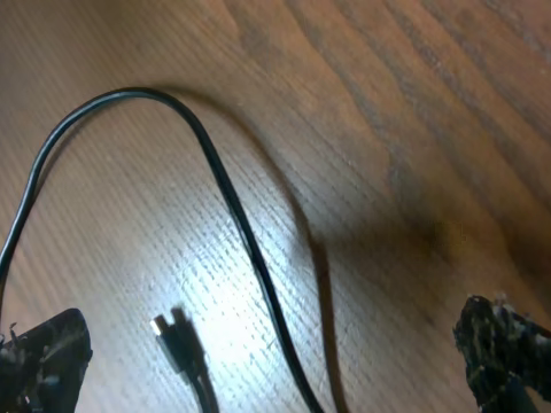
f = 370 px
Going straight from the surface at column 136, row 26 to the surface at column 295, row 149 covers 10 cm.
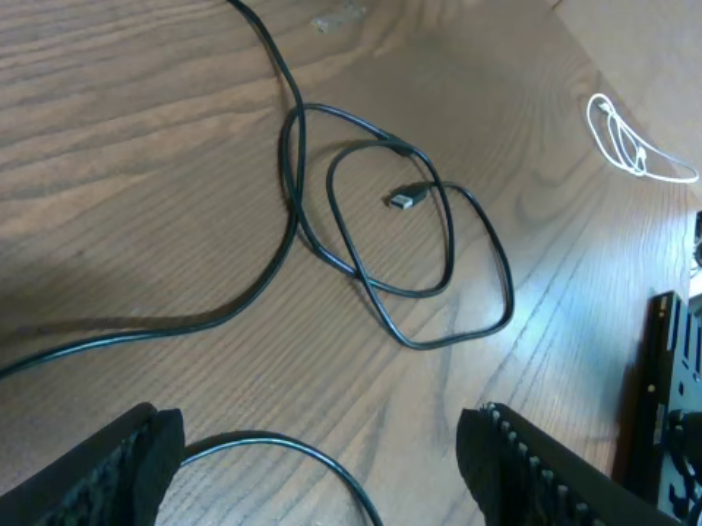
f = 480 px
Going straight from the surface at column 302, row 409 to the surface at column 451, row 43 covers 43 cm.
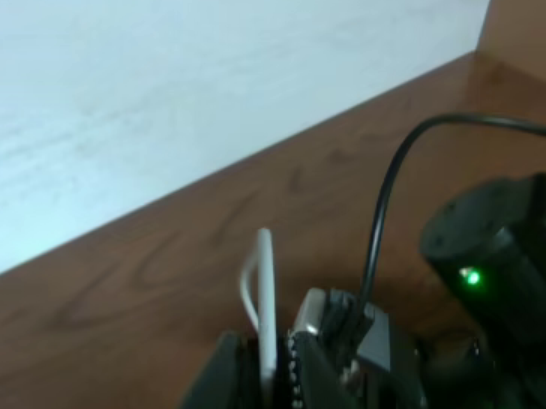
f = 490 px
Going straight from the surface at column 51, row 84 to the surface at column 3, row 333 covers 26 cm.
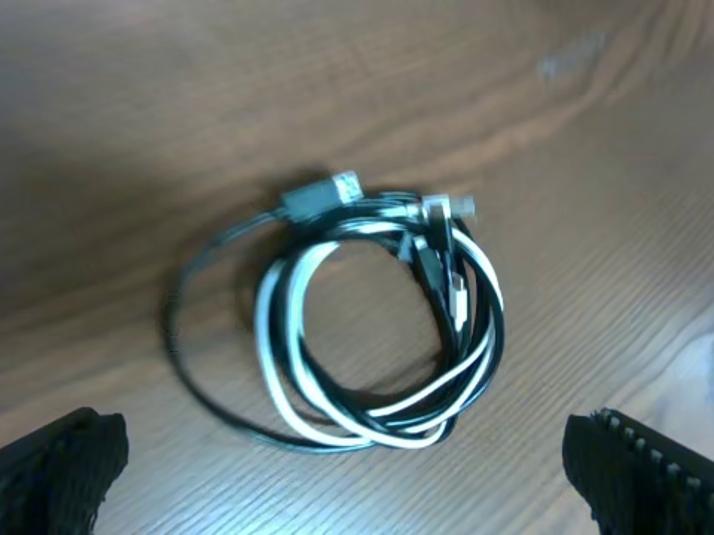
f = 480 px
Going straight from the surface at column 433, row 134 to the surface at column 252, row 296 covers 15 cm.
